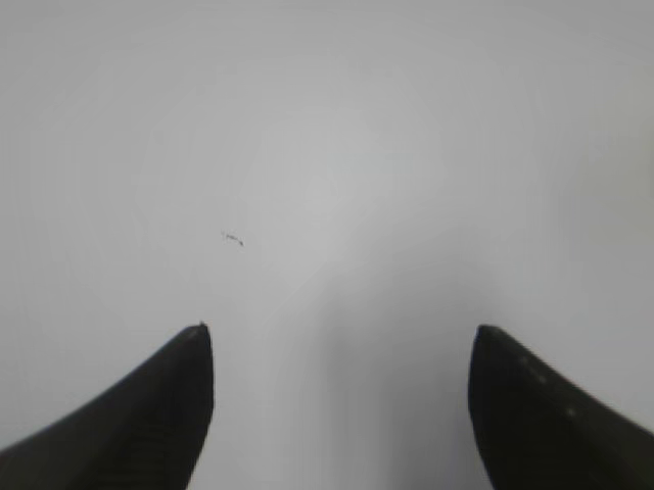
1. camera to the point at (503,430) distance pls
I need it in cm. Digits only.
9.9
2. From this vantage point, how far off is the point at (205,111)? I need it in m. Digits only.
0.322
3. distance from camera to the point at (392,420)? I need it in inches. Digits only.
11.4
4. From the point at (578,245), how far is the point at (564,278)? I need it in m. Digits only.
0.020
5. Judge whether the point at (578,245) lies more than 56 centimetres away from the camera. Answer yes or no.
No.
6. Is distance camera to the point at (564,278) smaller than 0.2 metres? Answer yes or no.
No.
